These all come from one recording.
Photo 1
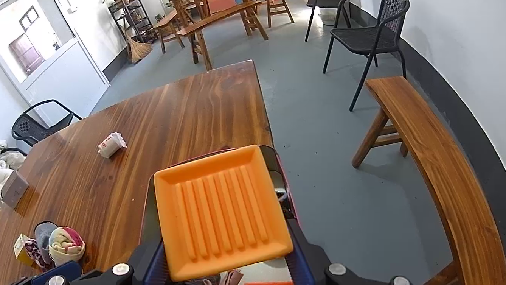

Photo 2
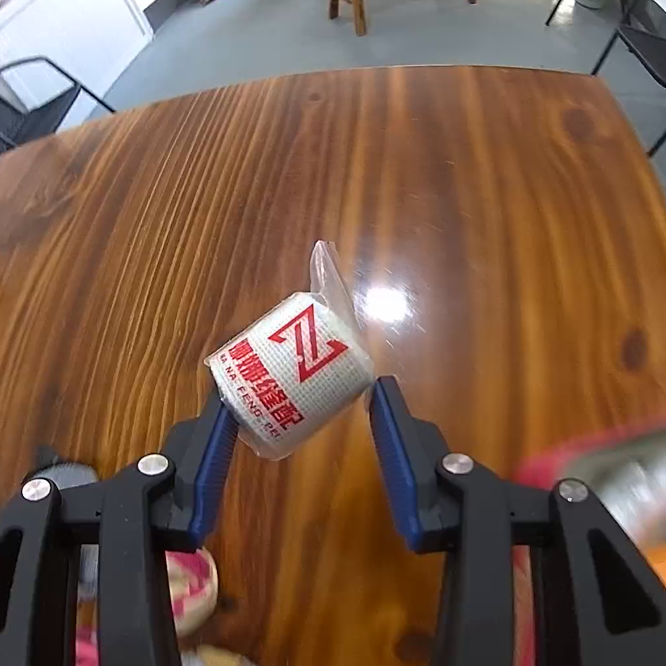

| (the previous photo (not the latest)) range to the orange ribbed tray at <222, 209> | 0.100 metres |
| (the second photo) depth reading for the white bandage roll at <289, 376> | 0.105 metres |
